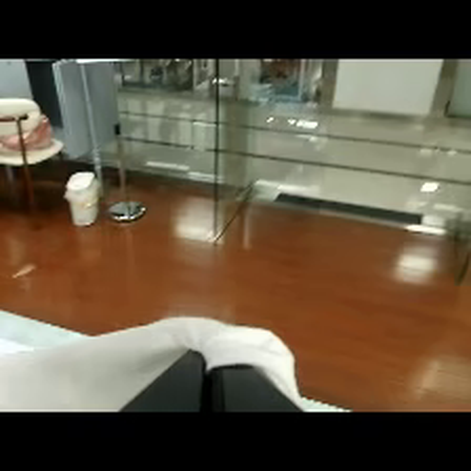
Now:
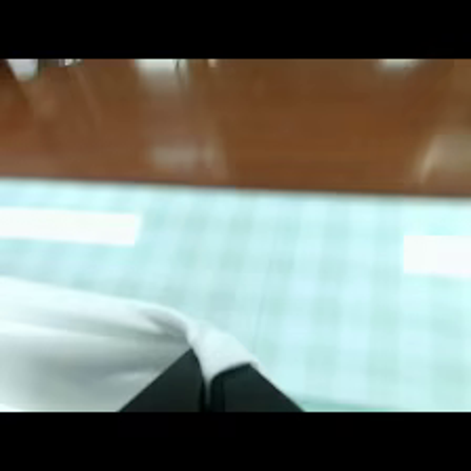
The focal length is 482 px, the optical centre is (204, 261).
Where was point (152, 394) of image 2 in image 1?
on the gripper
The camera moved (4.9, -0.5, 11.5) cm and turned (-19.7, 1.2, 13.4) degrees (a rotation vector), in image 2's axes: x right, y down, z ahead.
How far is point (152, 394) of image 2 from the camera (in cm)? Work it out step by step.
Same point in image 1: it moves with the camera, so can't triangulate
Depth ≈ 14.0 cm
